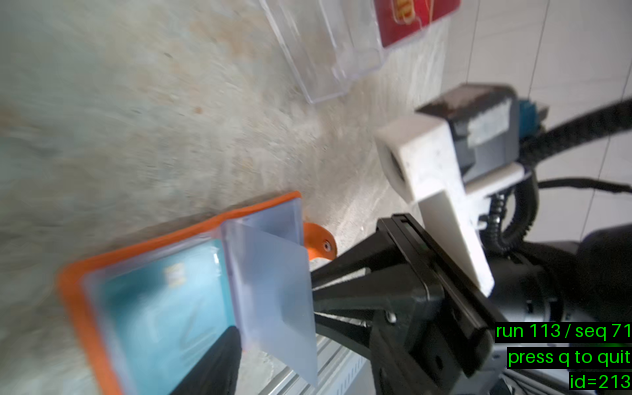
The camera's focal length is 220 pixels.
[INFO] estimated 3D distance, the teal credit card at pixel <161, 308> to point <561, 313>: 22.2 cm
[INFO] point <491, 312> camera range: 9.9 cm
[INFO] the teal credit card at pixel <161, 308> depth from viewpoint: 11.3 cm
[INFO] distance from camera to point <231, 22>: 12.8 cm
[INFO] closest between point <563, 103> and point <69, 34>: point <69, 34>
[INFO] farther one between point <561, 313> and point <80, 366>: point <561, 313>
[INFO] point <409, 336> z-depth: 12.4 cm
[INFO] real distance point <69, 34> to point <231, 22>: 7.5 cm
